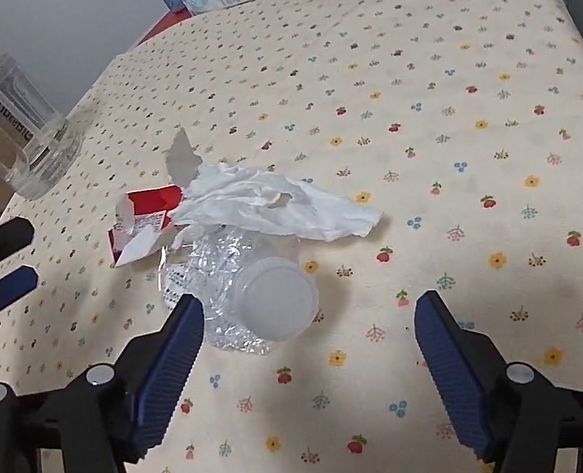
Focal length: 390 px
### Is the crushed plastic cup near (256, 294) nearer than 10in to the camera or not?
yes

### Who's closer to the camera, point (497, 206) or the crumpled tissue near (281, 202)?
point (497, 206)

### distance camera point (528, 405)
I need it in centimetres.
6.4cm

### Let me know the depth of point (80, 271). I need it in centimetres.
28.5cm

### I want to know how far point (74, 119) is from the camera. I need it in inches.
21.1in

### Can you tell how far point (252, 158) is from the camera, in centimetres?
26.5cm

